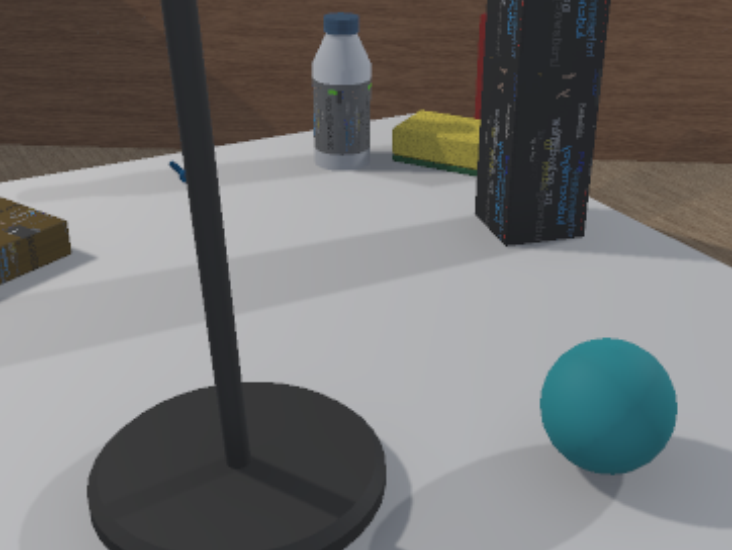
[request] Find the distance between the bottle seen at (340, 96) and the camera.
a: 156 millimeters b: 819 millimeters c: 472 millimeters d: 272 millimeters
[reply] b
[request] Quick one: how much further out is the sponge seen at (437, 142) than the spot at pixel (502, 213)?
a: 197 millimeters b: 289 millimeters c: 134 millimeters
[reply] c
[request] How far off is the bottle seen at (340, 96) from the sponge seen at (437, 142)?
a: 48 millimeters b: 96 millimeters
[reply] b
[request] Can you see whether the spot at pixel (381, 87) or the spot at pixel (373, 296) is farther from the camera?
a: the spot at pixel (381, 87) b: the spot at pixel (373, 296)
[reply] a
